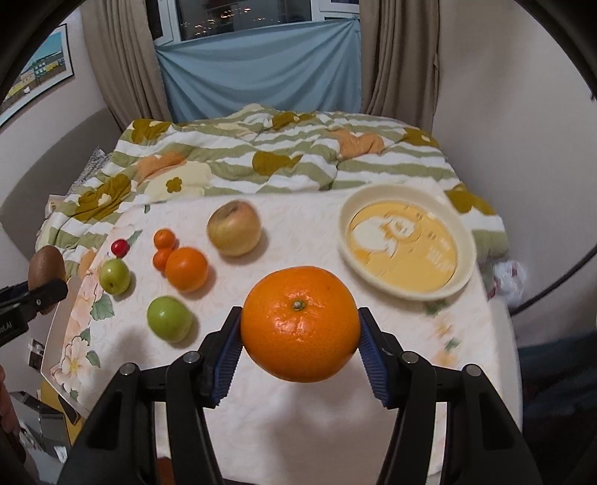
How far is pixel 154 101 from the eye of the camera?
102.3cm

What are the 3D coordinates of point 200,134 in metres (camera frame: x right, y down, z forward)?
(-0.426, -0.520, 0.818)

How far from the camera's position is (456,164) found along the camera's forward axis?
2.895 ft

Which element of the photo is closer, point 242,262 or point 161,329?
point 161,329

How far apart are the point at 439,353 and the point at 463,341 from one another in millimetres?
38

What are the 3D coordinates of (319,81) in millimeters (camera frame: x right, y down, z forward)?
(125, -1100, 1143)

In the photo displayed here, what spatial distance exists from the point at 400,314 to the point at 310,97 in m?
1.481

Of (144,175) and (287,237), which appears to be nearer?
(287,237)

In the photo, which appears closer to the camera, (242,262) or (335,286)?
(335,286)

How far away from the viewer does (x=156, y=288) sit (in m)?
0.277

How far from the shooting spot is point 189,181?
0.718m

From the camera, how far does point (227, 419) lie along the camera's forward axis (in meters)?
0.178

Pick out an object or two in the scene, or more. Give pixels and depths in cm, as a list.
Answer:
- flowered cloth [306, 231]: 32.1 cm
- big orange [300, 324]: 9.1 cm
- pale apple [234, 228]: 25.9 cm
- cream plate [463, 239]: 26.5 cm

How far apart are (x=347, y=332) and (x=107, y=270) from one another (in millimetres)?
334

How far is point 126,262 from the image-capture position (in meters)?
0.309

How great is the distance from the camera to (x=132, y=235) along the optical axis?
1.138 feet

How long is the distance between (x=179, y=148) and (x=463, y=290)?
1034 millimetres

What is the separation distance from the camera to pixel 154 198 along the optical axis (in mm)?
691
